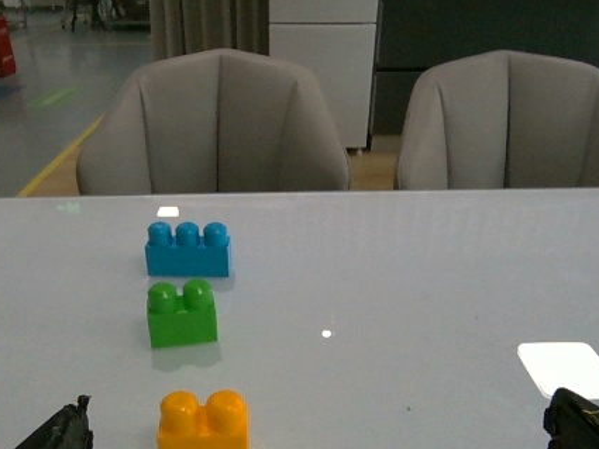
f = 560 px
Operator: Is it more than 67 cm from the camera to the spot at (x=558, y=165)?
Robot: Yes
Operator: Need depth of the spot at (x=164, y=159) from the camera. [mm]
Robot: 1046 mm
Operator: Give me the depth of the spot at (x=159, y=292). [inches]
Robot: 19.8 in
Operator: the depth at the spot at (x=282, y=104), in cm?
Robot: 103.9 cm
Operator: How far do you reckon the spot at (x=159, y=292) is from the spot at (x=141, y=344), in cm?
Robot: 6.2 cm
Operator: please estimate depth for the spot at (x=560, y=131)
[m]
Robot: 1.072 m
